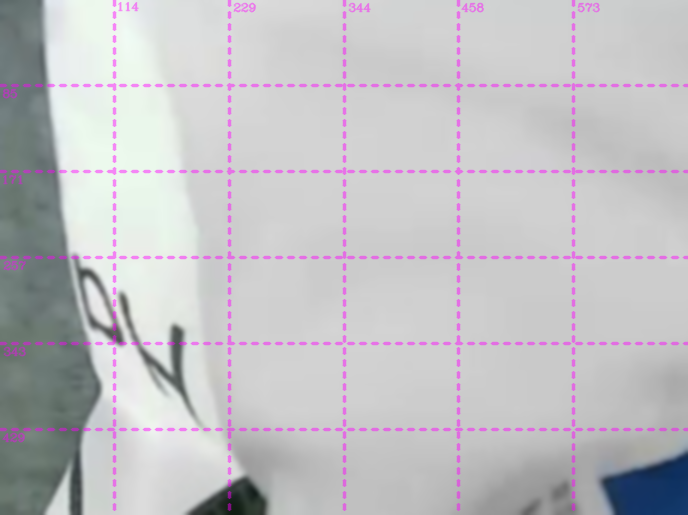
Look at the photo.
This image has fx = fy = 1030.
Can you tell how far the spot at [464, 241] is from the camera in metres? 0.118
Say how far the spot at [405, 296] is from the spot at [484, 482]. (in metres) 0.023
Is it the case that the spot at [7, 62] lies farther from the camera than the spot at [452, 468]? Yes.
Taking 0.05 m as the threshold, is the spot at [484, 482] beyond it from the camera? Yes.
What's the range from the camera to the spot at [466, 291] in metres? 0.118
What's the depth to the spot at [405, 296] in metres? 0.118
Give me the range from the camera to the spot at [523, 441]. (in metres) 0.117
